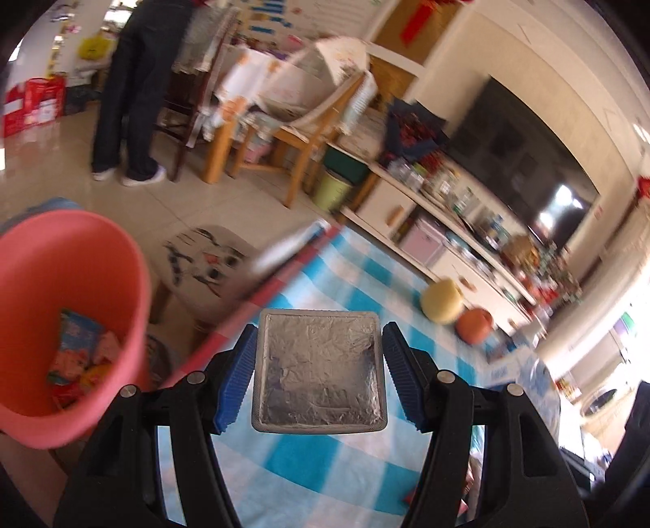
<question>Report the depth value at the spot at pixel <112, 268>. Report lengths in centimetres.</question>
<answer>18.4 centimetres</answer>
<question>How far is the spot at pixel <299, 124> from me, looking through this camera in centimetres?</question>
<answer>117.6 centimetres</answer>
<question>how much farther is the spot at pixel <252, 105> compared to the spot at pixel <435, 336>
Report lengths in centimetres.</question>
<answer>75.2 centimetres</answer>
<question>Determine whether the spot at pixel <493, 304> is positioned at a distance of less than 320 centimetres from the camera. Reply YES or NO.</question>
<answer>YES</answer>
<question>What distance separates the spot at pixel <265, 114> from the camera in centimetres?</question>
<answer>119.4 centimetres</answer>
<question>Estimate, in the real 3D scene, the distance from the spot at pixel <299, 124> to the spot at pixel <493, 304>. Report lengths in centimetres.</question>
<answer>163.9 centimetres</answer>
